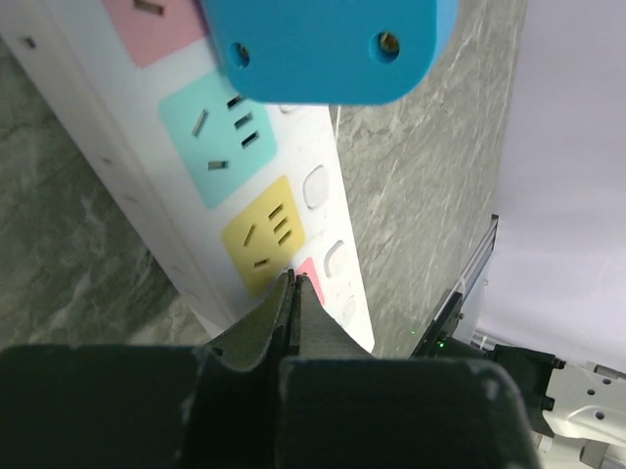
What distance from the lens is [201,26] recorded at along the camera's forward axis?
0.093 metres

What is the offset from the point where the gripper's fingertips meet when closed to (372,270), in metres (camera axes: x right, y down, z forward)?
(0.052, 0.008, 0.145)

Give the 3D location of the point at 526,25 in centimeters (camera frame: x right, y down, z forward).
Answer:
(26.9, -26.5, 47.4)

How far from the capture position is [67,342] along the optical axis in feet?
0.393

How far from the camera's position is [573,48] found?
0.464 m

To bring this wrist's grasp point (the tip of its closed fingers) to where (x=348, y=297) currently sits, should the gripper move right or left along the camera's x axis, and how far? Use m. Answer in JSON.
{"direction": "right", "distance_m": 0.025}

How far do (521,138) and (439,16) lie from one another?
57.9cm

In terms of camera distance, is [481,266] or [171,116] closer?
[171,116]

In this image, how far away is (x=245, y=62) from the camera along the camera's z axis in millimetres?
93

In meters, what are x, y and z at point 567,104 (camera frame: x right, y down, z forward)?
(0.338, -0.176, 0.500)

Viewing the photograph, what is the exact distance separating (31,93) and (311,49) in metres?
0.072

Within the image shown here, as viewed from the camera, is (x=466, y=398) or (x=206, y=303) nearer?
(x=466, y=398)

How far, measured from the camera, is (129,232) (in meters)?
0.126

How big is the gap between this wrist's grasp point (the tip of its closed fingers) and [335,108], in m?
0.100

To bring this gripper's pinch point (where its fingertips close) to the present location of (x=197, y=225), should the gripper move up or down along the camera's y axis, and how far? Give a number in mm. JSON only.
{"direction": "up", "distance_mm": 21}

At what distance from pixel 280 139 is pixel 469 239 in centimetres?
47.4

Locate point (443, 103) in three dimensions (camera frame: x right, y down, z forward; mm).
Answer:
(110, -112, 319)

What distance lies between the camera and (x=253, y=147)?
0.119 metres

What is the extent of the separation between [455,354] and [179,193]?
0.457 meters

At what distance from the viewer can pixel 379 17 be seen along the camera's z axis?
69 mm

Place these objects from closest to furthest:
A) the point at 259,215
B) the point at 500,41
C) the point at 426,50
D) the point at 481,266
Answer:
the point at 426,50
the point at 259,215
the point at 500,41
the point at 481,266

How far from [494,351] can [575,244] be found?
277 millimetres

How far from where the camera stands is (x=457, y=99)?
0.345 metres

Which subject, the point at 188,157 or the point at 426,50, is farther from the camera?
the point at 188,157

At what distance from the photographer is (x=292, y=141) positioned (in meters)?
0.133

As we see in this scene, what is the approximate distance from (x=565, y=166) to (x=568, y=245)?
0.143 metres

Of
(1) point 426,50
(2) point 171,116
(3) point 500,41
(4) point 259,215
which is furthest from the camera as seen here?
(3) point 500,41
